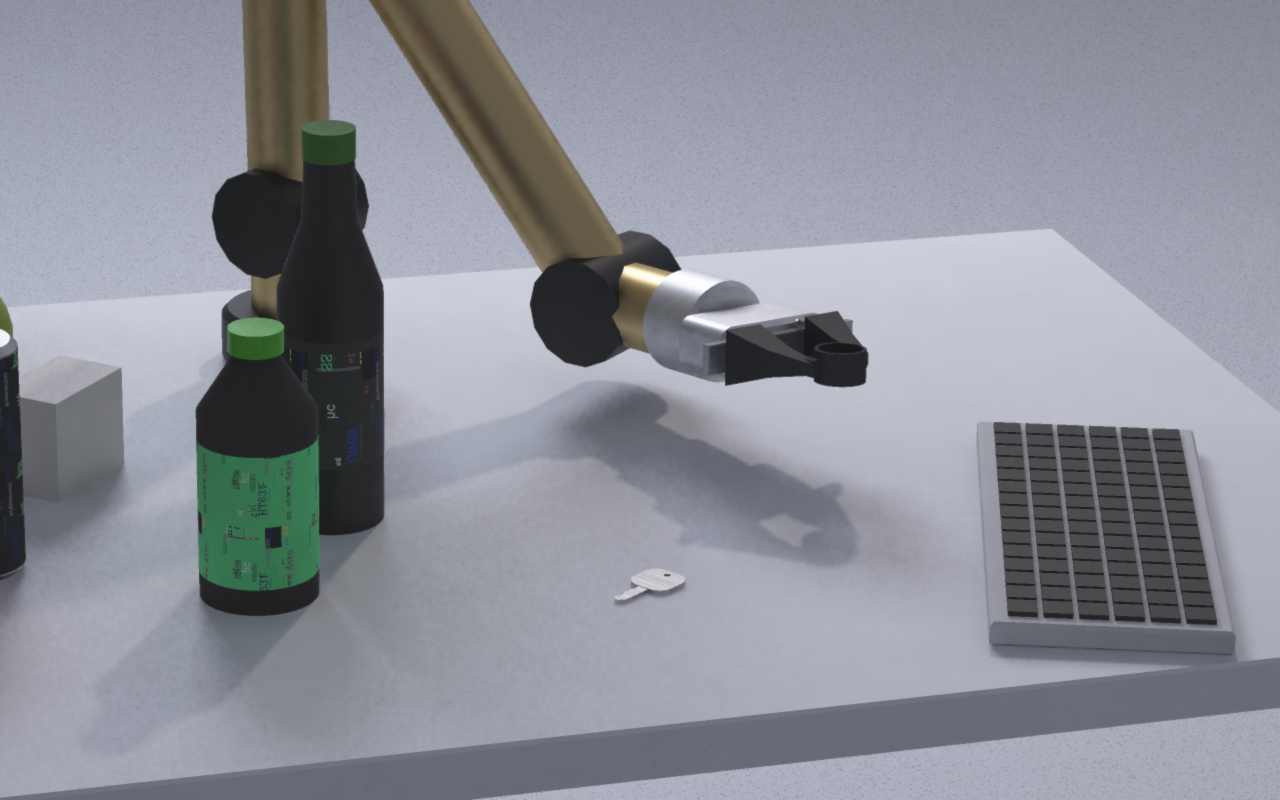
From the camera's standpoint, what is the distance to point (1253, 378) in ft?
14.41

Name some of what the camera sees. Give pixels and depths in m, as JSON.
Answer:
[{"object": "keyboard", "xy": [1099, 540], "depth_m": 2.162}, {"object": "key", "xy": [652, 584], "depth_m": 2.127}]

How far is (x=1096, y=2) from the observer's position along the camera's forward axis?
5.93 metres

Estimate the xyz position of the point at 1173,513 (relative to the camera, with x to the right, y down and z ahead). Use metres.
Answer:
(0.303, 0.064, 2.201)

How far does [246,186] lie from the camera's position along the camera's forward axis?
7.842ft

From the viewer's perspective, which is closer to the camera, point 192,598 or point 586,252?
point 192,598

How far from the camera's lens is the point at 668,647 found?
2.06 m

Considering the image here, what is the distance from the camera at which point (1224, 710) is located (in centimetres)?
206.0

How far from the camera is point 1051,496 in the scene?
2.22 meters

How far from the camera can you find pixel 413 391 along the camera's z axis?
2.41 m

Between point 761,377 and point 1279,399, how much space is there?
86.14 inches

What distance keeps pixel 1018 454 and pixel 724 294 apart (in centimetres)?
19.8

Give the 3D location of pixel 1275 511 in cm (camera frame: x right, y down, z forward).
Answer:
(36.9, 6.5, 225.2)

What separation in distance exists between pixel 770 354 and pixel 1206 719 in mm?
1422

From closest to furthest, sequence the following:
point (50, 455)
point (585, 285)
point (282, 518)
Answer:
point (282, 518)
point (50, 455)
point (585, 285)

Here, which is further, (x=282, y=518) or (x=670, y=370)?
(x=670, y=370)

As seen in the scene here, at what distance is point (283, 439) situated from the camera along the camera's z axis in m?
2.05

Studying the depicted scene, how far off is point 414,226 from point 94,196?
0.42m
